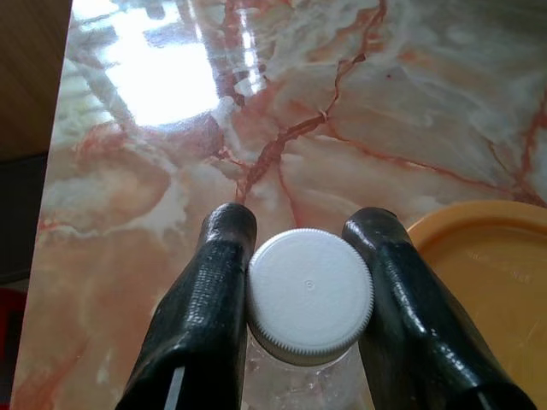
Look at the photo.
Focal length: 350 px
> Is it the white cap located at (309, 295) or the spot at pixel (310, 20) that's farther from the camera?
The spot at pixel (310, 20), it's more distant.
> Is it the spot at pixel (72, 225) or the spot at pixel (62, 71) that's farther from the camera?
The spot at pixel (62, 71), it's more distant.
> Is it the spot at pixel (160, 315) or the spot at pixel (127, 68) that's farther from the camera?
The spot at pixel (127, 68), it's more distant.
> Is it the spot at pixel (526, 62) or the spot at pixel (233, 219) that's farther from the camera?
The spot at pixel (526, 62), it's more distant.
> What is the direct line distance between the spot at pixel (62, 71) and the white cap located at (309, 295)?
Just about 13.8 inches.
